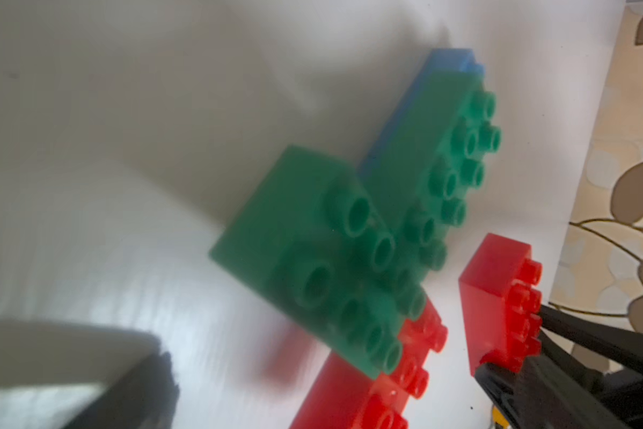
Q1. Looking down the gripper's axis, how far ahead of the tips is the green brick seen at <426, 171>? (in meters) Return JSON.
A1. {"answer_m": 0.038}

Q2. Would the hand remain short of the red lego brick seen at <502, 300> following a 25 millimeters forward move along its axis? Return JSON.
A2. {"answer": true}

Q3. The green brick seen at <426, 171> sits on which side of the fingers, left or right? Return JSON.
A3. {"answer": "right"}

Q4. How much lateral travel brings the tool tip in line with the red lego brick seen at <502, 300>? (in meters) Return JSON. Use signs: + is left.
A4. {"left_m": -0.066}

